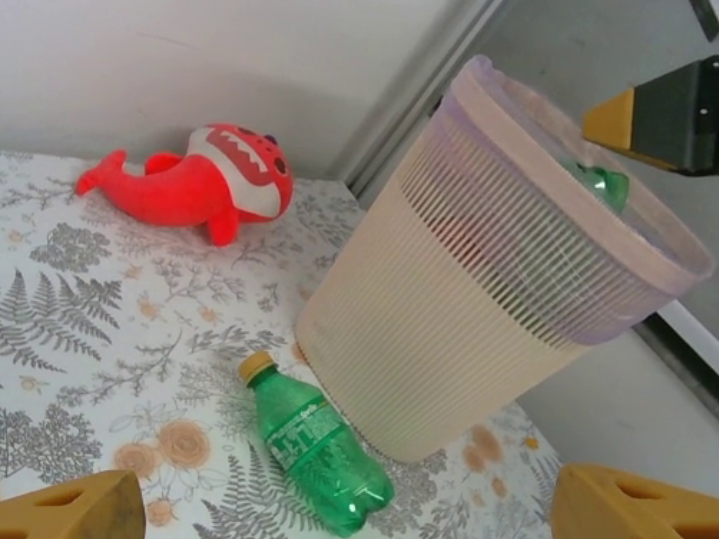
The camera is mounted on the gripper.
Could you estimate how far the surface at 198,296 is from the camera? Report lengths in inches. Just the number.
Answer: 21.0
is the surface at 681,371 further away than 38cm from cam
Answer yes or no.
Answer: yes
